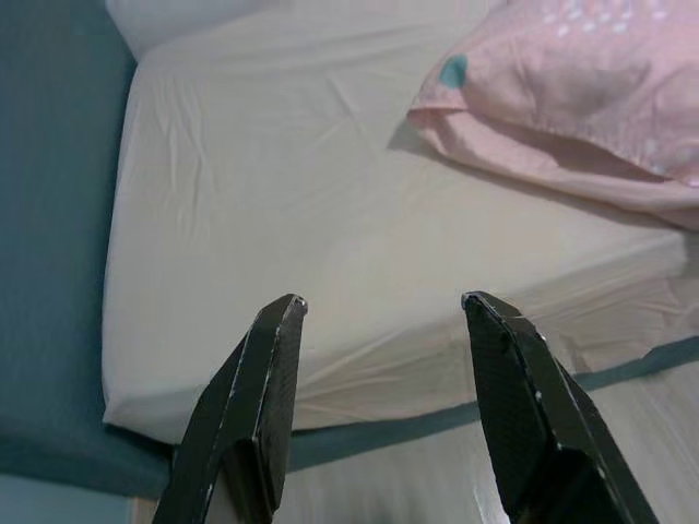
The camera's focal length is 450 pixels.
**What's the depth of the point at (328, 164) in this frame? In cm, please. A rough figure will do. Reply in plain English.**
The point at (328, 164) sits 65 centimetres from the camera.

**What distance is the point at (548, 146) from the camera at? In cm, please. A rough figure will do. Reply in plain English.**
The camera depth at the point at (548, 146) is 52 centimetres.

**i need the depth for the point at (461, 149)
In cm, please. A rough figure will do. Reply in plain English.**
Relative to the camera, the point at (461, 149) sits at a depth of 55 centimetres.

**Does the point at (86, 390) lie farther from the camera than the point at (326, 86)? Return a boolean.**
False

**Distance of the point at (111, 245) from the lens? In cm, please. A rough figure will do. Reply in plain English.**
The z-distance from the camera to the point at (111, 245) is 65 centimetres.

**Judging from the image, how far is the point at (111, 245) from the point at (144, 507)? In cm, please. A rough figure will do. Reply in plain English.**
The real-world distance between the point at (111, 245) and the point at (144, 507) is approximately 46 centimetres.

**Depth reading at the point at (144, 507)? In cm, please. A rough figure will do. Reply in plain English.**
From where the picture was taken, the point at (144, 507) is about 77 centimetres away.

